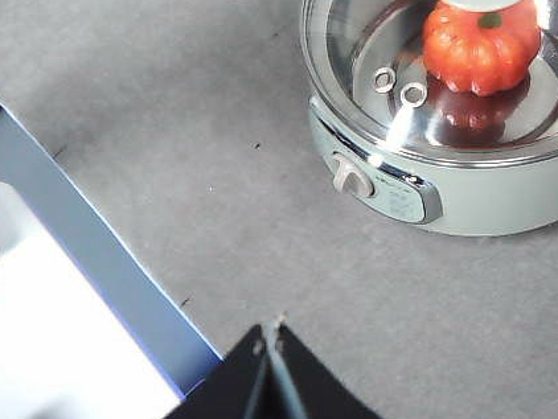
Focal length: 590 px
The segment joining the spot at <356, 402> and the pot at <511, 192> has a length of 30.8 cm.
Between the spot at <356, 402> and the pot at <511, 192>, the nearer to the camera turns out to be the spot at <356, 402>.
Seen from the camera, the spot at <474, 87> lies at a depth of 43.2 cm.
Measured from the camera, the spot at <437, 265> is 46.7 cm away.
